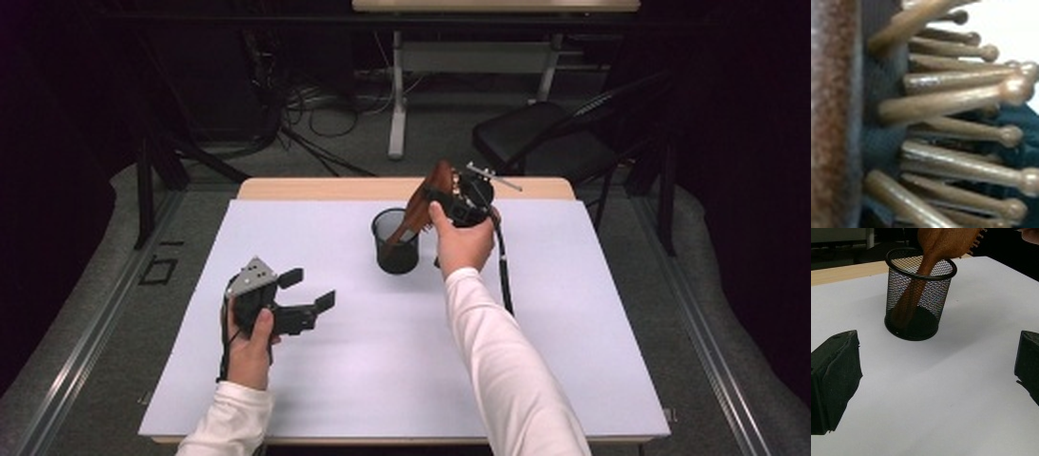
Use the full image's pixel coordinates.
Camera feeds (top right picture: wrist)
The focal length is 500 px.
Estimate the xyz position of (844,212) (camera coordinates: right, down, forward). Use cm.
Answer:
(-1.0, 1.2, 6.2)

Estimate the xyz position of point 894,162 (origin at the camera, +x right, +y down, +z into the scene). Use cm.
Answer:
(-0.5, 0.8, 8.1)

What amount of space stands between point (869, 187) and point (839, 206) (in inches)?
0.58

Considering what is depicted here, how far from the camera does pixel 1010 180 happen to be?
8.1cm

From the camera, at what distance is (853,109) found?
61mm

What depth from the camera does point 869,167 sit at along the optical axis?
0.07 m

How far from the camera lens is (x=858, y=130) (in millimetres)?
62

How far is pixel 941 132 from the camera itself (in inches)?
3.42

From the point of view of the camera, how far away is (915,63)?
9.0cm

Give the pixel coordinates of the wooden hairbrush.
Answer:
[812,100]

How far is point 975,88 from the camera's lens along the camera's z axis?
0.259ft

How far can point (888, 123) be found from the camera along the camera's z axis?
0.254 ft
